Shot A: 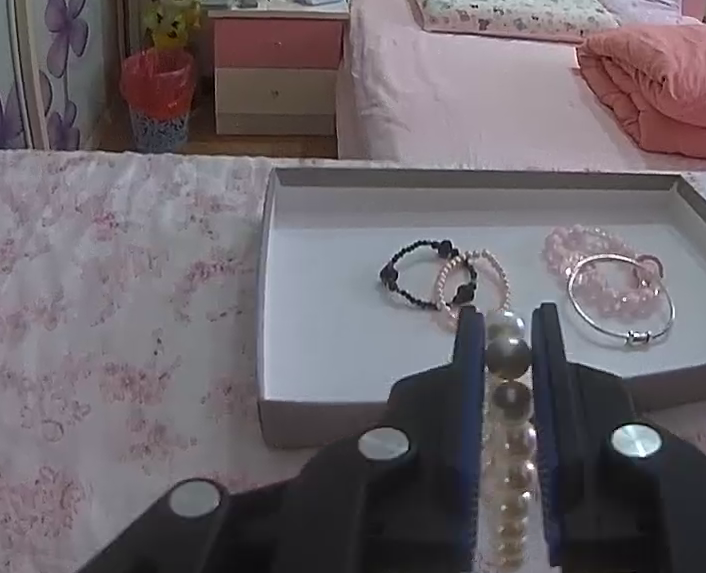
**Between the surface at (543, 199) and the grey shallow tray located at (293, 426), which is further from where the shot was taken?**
The surface at (543, 199).

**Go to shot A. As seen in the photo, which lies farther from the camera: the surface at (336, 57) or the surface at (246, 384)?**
The surface at (336, 57).

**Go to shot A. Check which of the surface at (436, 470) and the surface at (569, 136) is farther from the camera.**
The surface at (569, 136).

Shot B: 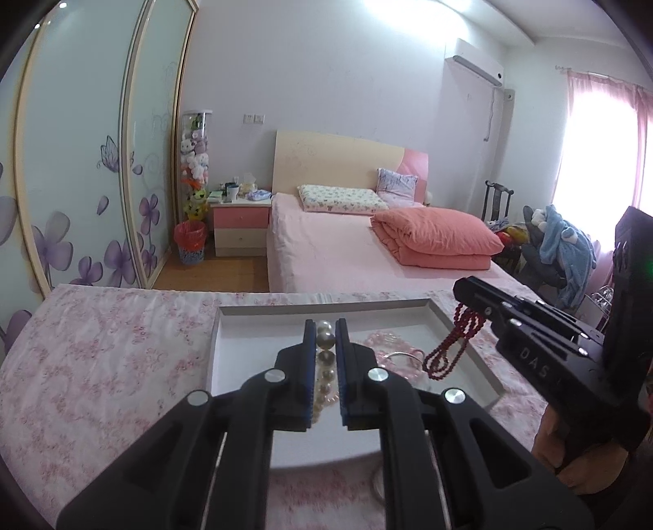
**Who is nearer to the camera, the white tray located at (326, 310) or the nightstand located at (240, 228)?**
The white tray.

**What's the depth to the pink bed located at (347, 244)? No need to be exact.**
1.33 m.

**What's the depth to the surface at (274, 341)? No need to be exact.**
0.30 m.

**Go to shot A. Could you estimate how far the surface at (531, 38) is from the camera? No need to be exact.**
1.72 m.

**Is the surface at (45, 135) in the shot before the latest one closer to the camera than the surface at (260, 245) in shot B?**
Yes.

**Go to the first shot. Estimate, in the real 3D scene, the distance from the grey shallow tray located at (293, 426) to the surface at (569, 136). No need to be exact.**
1.15 m.

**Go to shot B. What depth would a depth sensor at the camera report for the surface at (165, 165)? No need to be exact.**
1.52 m.

